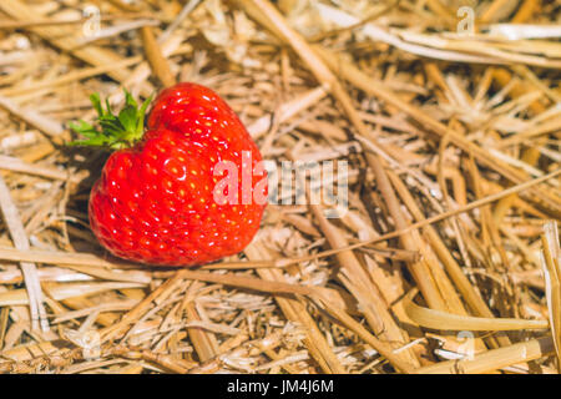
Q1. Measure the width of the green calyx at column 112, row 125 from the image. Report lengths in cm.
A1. approx. 1.6 cm

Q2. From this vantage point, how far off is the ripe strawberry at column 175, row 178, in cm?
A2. approx. 12.9 cm

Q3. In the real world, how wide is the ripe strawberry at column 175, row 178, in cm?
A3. approx. 3.7 cm

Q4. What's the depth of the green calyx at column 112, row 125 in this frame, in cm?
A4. approx. 13.4 cm

